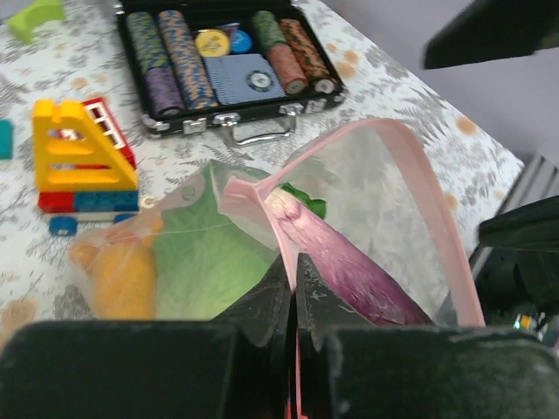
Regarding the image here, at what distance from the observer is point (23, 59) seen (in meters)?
0.522

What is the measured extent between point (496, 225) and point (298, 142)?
453 mm

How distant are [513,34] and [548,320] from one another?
501 mm

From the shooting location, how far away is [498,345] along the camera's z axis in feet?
0.102

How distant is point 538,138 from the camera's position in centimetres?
65.5

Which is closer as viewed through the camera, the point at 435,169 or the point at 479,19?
the point at 479,19

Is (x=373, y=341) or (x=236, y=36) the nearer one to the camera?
(x=373, y=341)

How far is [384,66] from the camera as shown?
67.8 cm

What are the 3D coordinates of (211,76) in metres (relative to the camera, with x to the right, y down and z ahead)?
(-0.096, -0.190, 0.544)

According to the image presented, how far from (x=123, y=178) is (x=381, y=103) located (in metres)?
0.437

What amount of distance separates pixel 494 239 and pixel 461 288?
74 millimetres

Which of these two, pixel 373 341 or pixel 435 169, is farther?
pixel 435 169

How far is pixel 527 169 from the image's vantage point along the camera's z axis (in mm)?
640

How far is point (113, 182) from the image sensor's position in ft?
1.309

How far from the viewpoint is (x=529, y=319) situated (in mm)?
497

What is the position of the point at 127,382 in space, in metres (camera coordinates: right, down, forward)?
(-0.012, 0.014, 0.031)

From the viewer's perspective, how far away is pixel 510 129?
678 mm
